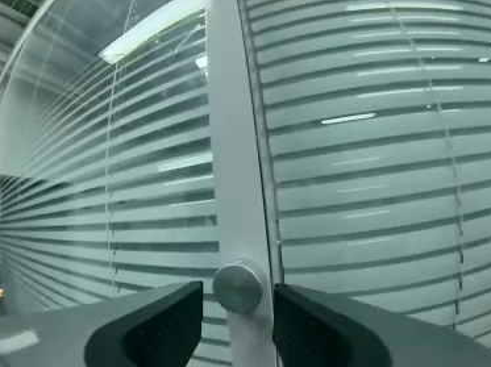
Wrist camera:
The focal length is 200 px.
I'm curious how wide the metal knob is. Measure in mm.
30 millimeters

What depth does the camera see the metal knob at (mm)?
105 millimeters

